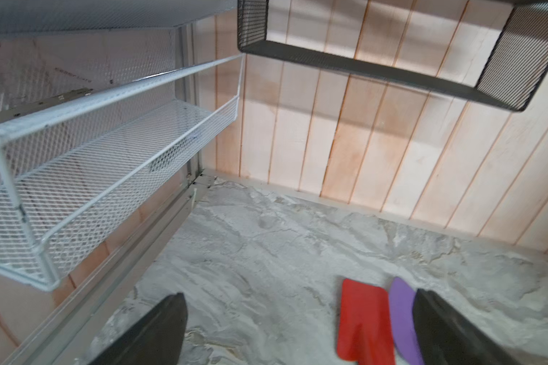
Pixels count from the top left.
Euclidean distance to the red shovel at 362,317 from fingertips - 26.0cm.
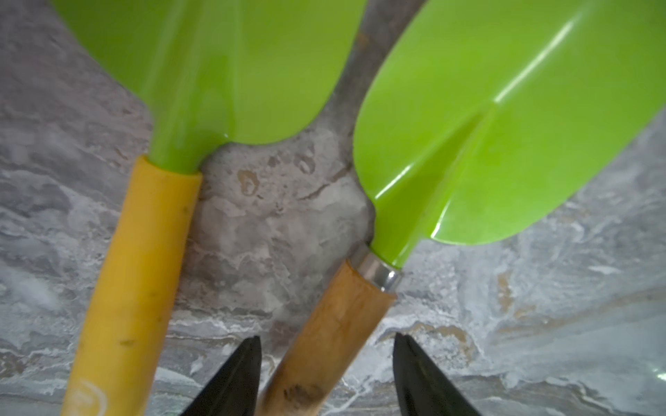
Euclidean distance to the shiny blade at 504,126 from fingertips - 9.4cm.
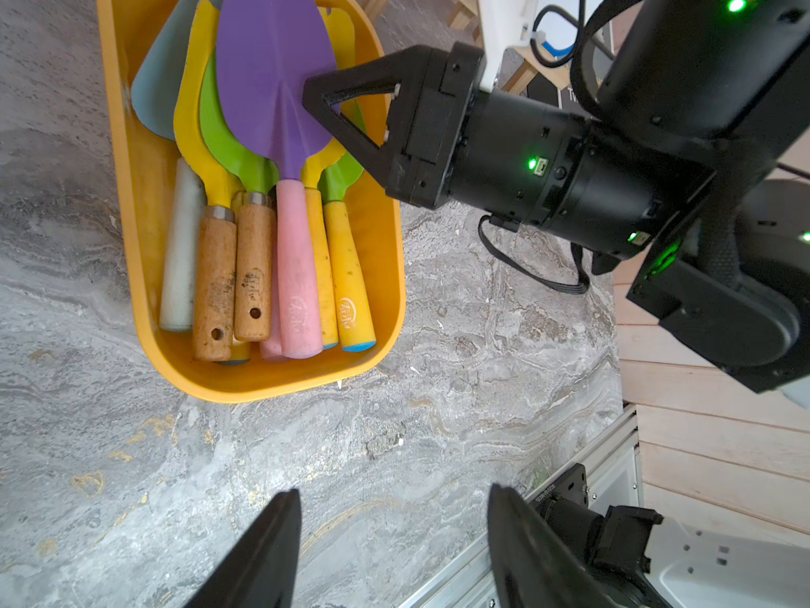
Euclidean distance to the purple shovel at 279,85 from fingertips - 21.3cm.
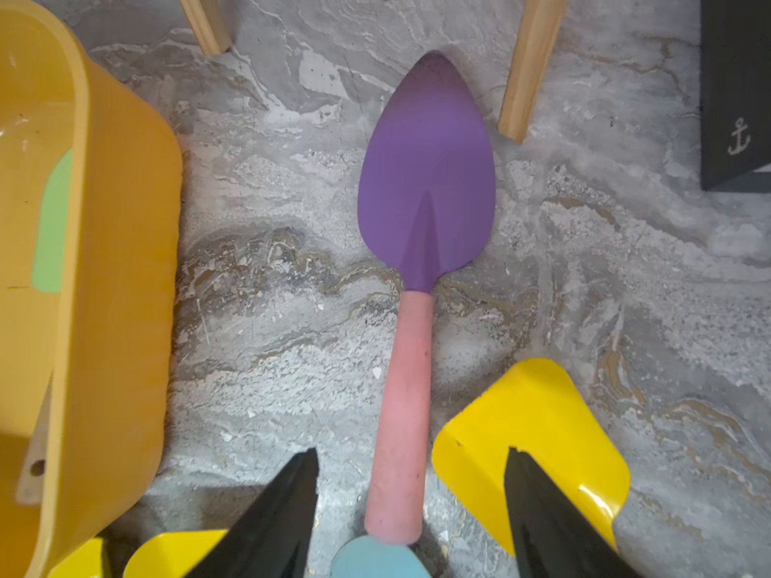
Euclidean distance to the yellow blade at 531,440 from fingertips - 8.3cm.
